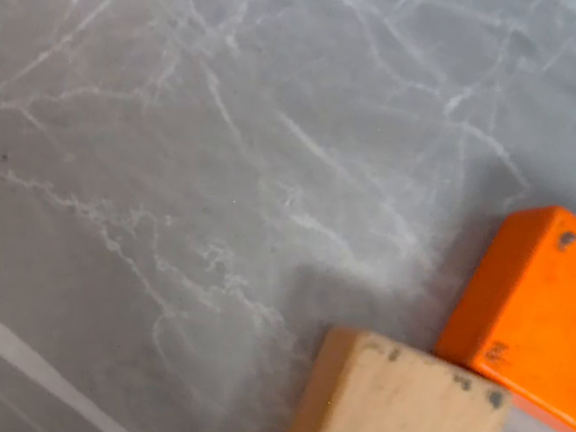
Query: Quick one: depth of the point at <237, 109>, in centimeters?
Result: 11.6 centimeters
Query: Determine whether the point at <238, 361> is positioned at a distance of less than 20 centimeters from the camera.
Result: yep
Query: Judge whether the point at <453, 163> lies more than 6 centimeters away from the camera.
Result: yep
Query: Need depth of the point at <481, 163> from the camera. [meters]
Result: 0.128 meters
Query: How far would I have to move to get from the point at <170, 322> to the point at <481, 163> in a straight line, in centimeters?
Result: 6.6 centimeters
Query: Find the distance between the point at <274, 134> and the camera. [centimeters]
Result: 11.7 centimeters
